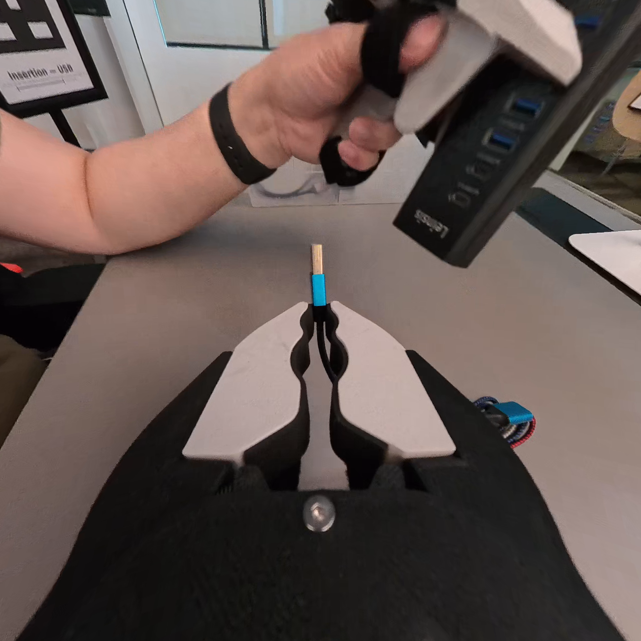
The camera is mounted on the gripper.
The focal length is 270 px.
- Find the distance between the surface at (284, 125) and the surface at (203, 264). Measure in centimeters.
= 18.1
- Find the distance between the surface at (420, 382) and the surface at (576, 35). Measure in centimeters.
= 14.3
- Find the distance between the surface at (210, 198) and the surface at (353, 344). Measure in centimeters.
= 24.3
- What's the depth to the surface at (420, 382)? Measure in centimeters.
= 8.2
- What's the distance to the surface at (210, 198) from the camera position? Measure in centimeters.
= 26.8
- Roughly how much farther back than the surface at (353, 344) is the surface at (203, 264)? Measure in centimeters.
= 22.3
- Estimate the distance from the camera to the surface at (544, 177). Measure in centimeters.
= 54.5
